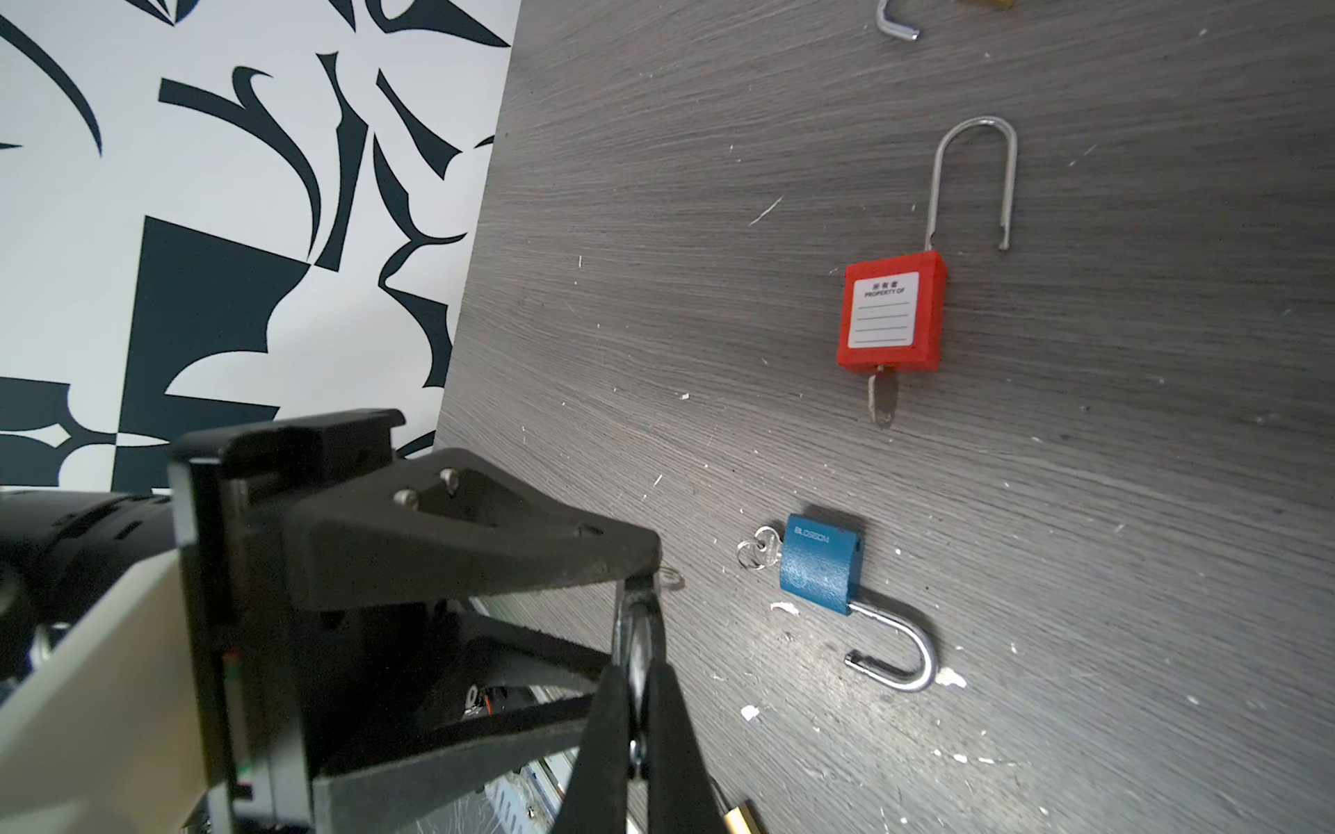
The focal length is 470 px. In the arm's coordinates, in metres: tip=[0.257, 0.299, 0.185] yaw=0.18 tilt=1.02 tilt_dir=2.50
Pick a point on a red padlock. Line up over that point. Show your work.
Red padlock: pixel (892, 318)
Spot straight below the gripper: (918, 597)
Error right in the picture ≈ 0.011 m (measured parallel to the ground, though from here the point appears left of the landing spot)
Error up in the picture ≈ 0.114 m
Picture right, in the arm's axes = (cos(yaw), sin(yaw)) = (cos(0.18), sin(0.18)) = (0.984, 0.179)
Picture up, in the arm's axes = (-sin(yaw), cos(yaw)) = (-0.179, 0.984)
Move = error right × picture right + error up × picture up = 0.011 × (0.984, 0.179) + 0.114 × (-0.179, 0.984) = (-0.010, 0.114) m
Target = tip + move = (0.257, 0.299) + (-0.010, 0.114) = (0.247, 0.413) m
Distance to move = √((-0.010)² + 0.114²) = 0.114 m
Lined up already (within 0.02 m)? 0.114 ≥ 0.02, so no
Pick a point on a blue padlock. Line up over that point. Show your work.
Blue padlock: pixel (819, 563)
Spot straight below the gripper: (918, 597)
Error right in the picture ≈ -0.036 m
Error up in the picture ≈ 0.013 m
Picture right, in the arm's axes = (cos(yaw), sin(yaw)) = (cos(0.18), sin(0.18)) = (0.984, 0.179)
Picture up, in the arm's axes = (-sin(yaw), cos(yaw)) = (-0.179, 0.984)
Move = error right × picture right + error up × picture up = -0.036 × (0.984, 0.179) + 0.013 × (-0.179, 0.984) = (-0.038, 0.006) m
Target = tip + move = (0.257, 0.299) + (-0.038, 0.006) = (0.219, 0.305) m
Distance to move = √((-0.038)² + 0.006²) = 0.038 m
Lined up already (within 0.02 m)? 0.038 ≥ 0.02, so no
